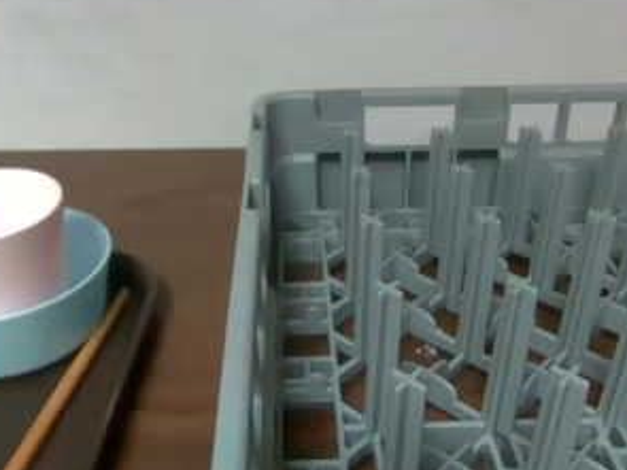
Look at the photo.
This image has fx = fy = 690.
### How much distance separates the camera from point (587, 35)? [meters] Format: JSON
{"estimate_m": 0.565}

### How much distance separates the camera from point (41, 296)? [meters] Format: JSON
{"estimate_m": 0.338}

### How much distance separates the camera from point (432, 1)? [meters] Format: JSON
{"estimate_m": 0.553}

### How much distance separates the camera from point (60, 179)? [meters] Format: JSON
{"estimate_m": 0.562}

### How much distance separates the camera from point (315, 305)? [meters] Format: JSON
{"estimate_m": 0.392}

### How much distance separates the camera from point (9, 86)? [meters] Format: JSON
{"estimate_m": 0.591}

### please estimate depth for point (464, 166)
[meters] Format: JSON
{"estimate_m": 0.411}

